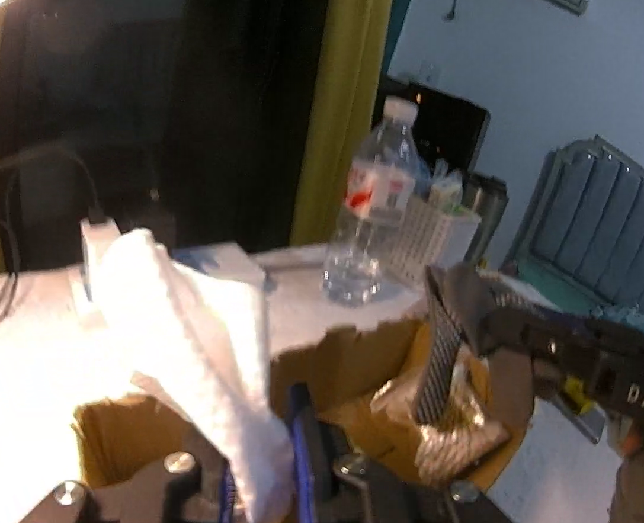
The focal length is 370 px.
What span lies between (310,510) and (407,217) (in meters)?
0.447

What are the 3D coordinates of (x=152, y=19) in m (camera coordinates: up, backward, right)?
(0.505, -0.555, -0.308)

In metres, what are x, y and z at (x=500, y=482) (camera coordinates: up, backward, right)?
(-0.173, -0.234, 0.158)

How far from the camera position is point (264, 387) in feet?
0.305

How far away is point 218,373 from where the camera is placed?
0.085m

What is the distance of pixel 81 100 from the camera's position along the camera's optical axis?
512 mm

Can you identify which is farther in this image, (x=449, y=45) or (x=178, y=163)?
(x=449, y=45)

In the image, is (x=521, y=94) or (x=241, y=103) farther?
(x=521, y=94)

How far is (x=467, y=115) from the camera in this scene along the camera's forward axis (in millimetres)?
1612

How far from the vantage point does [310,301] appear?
39.0 cm

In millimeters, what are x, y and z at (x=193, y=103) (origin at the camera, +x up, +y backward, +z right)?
(374, -745, -279)

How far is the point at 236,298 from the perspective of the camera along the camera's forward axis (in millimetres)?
99

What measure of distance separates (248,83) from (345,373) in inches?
32.51

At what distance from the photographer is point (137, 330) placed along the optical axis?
0.265 ft

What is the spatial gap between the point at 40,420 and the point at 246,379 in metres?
0.188

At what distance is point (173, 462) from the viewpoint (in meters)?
0.068

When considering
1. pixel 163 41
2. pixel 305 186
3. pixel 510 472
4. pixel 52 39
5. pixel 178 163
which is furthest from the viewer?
pixel 305 186

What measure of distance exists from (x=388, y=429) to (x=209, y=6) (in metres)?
0.869

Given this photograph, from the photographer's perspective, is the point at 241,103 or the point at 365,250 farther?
the point at 241,103

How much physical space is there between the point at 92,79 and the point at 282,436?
0.701 m

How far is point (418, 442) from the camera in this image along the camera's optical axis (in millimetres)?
221

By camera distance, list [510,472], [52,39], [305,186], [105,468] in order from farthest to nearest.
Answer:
1. [305,186]
2. [52,39]
3. [510,472]
4. [105,468]

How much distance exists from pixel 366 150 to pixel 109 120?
540 mm
